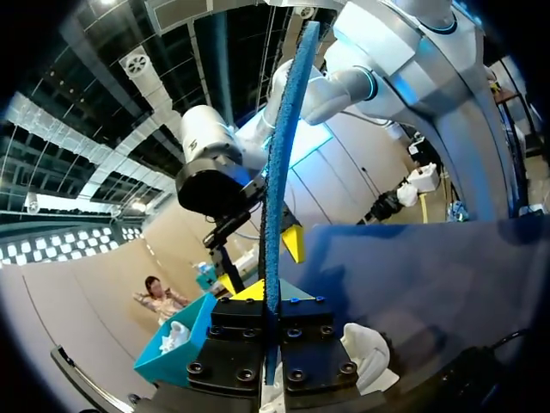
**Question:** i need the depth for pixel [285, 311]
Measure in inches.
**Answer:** approx. 2.9in

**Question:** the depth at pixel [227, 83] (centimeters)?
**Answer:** approx. 390.0cm

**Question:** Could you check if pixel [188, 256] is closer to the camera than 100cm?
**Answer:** nope

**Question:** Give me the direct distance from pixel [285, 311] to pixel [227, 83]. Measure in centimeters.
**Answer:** approx. 529.6cm

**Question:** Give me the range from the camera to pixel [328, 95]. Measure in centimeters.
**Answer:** approx. 35.6cm

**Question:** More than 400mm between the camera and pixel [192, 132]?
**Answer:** nope

